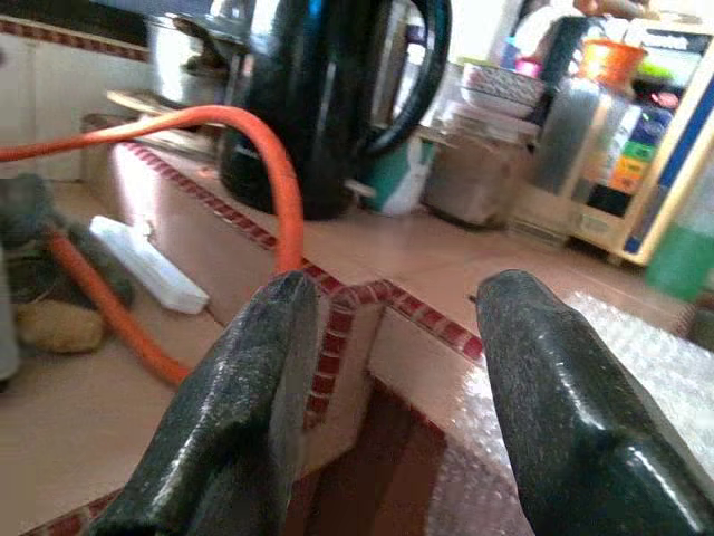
1. Compute the depth of the point at 655,137 in camera coordinates. Measure in metres. Roughly is fine.
0.55
2. what is distance of the point at 283,191 to the camera
Measure in metres. Roughly is fine.
0.31
3. Tell which is farther away: the point at 683,45 or the point at 51,283.
point at 683,45
4. Looking at this photo, what's the depth of the point at 42,96 in metres? Roughly is fine.
0.59
5. Compared with the point at 639,162, is the point at 529,510 closer to the camera? True or false?
true
6. how far the point at 529,510 from the point at 51,283
Measure in metres. Roughly is fine.
0.41
